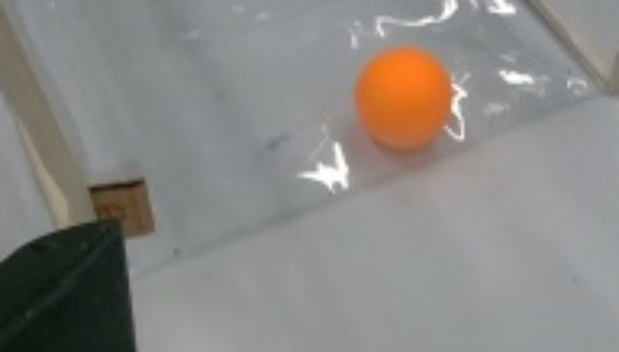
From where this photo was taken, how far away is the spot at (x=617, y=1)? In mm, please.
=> 307 mm
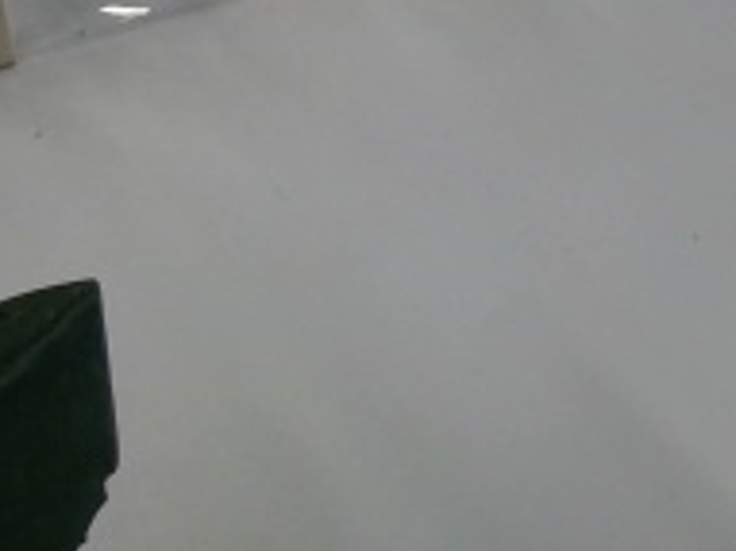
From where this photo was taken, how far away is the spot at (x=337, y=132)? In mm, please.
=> 284 mm
